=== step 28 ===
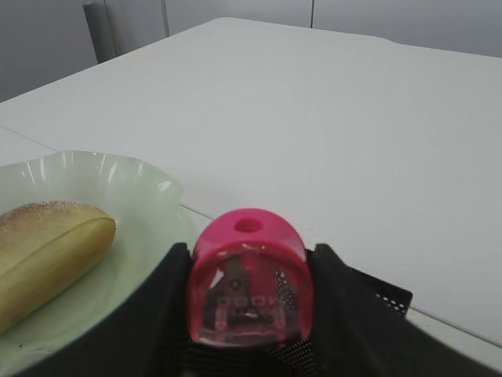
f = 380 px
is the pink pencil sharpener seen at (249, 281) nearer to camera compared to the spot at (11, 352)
Yep.

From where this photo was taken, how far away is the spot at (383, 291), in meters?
0.154 meters.

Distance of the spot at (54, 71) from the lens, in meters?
1.197 meters.

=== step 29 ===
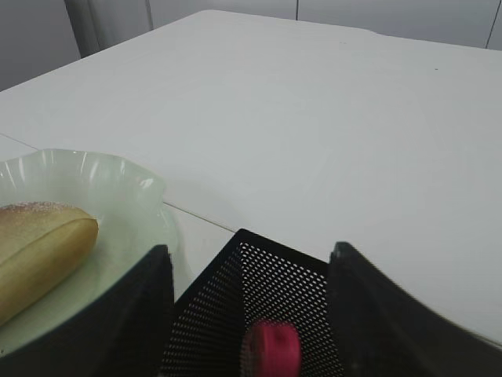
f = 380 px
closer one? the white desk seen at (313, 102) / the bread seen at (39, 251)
The bread.

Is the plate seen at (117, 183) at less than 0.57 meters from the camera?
Yep.

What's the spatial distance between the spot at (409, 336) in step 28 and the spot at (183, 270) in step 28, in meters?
0.054 meters.

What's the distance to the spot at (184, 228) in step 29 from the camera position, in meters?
0.347 meters.

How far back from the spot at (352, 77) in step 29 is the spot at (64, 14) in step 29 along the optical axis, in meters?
0.584 meters.

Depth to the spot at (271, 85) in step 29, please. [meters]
0.587 meters.

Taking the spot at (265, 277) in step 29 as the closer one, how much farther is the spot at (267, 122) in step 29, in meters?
0.305 meters.

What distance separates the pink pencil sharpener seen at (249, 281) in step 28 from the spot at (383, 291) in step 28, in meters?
0.077 meters.

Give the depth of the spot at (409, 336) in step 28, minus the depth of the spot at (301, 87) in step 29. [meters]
-0.507 meters.

